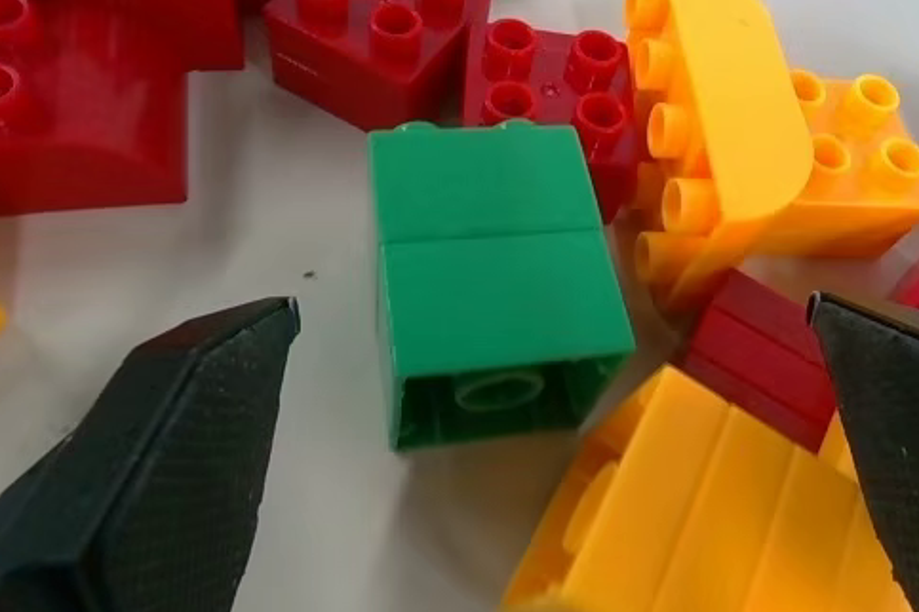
- what is distance of the green block at (503, 316) to the camera
- 9.6 centimetres.
- The green block at (503, 316) — how wide is it in reality?
- 3.1 centimetres.
- Looking at this picture, how long is the green block at (503, 316)?
- 4.5 centimetres.
